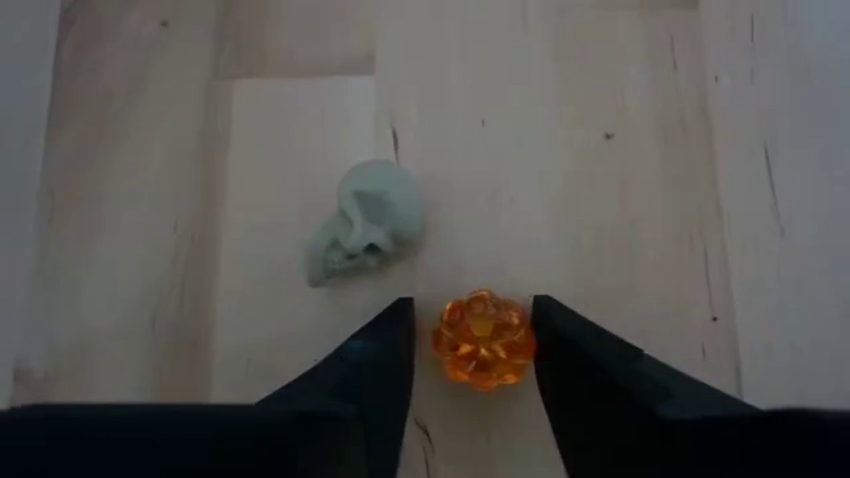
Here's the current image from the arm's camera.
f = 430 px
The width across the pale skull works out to 2.7 centimeters.
